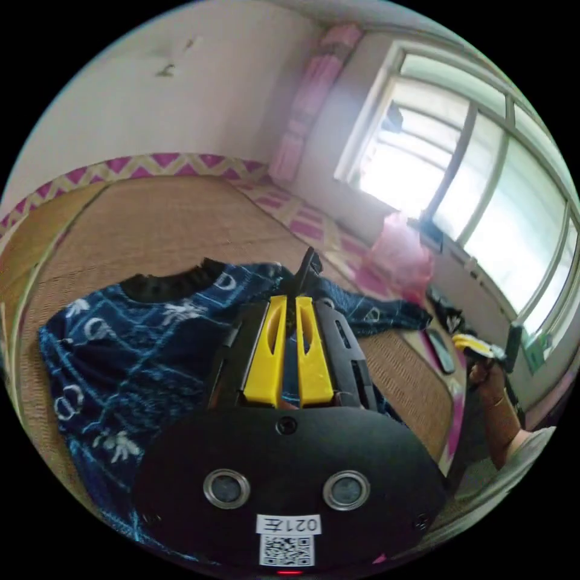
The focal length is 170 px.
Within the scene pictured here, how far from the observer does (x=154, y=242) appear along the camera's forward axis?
1.087 feet

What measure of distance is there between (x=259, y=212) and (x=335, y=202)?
65.7 cm

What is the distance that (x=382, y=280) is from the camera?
1.997 feet

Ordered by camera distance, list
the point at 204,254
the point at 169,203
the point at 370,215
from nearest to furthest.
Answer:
the point at 204,254
the point at 169,203
the point at 370,215

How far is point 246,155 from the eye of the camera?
3.664ft

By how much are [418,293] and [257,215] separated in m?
0.76

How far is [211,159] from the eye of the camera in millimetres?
980

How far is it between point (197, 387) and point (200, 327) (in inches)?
3.60

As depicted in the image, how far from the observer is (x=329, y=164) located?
3.210ft

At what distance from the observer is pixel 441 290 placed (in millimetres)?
739

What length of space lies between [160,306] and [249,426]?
272mm

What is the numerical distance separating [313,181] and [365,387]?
4.558ft

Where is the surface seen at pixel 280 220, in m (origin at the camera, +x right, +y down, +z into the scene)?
(-0.052, -0.316, 0.680)

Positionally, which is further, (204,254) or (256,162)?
(256,162)

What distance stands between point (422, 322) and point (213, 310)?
24.55 inches

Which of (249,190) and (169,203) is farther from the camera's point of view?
(249,190)

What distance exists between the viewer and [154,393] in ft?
0.46

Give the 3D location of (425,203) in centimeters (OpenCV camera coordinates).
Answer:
(80.9, -55.6, 75.3)

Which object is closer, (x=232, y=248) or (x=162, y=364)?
(x=162, y=364)

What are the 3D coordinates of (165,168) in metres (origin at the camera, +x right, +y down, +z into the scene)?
(-0.918, -0.918, 0.808)

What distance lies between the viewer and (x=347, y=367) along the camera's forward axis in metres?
0.07

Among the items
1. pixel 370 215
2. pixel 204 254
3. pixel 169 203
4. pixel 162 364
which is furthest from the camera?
pixel 370 215

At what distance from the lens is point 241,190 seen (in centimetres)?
90.2
